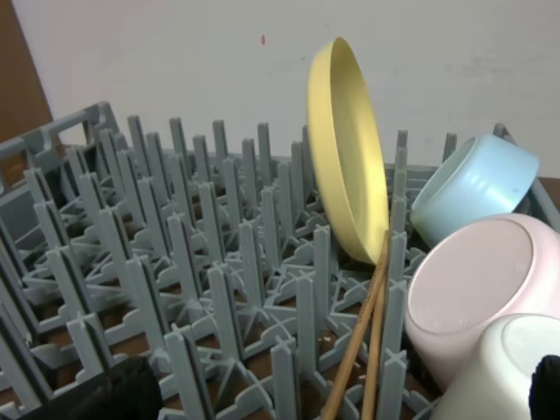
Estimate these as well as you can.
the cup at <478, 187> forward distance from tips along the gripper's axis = 22 cm.
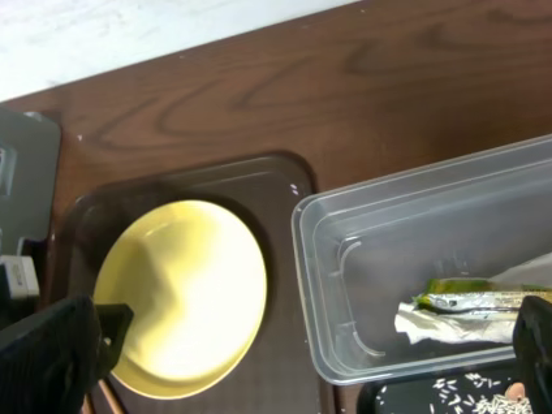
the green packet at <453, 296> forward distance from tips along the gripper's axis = 19 cm.
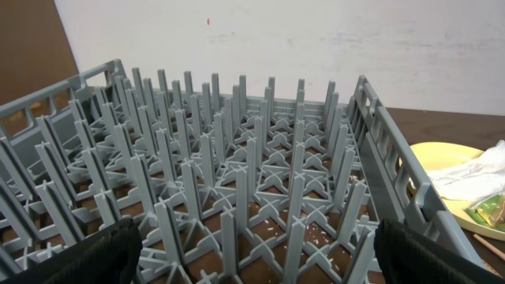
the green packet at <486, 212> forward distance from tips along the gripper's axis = 16 cm.
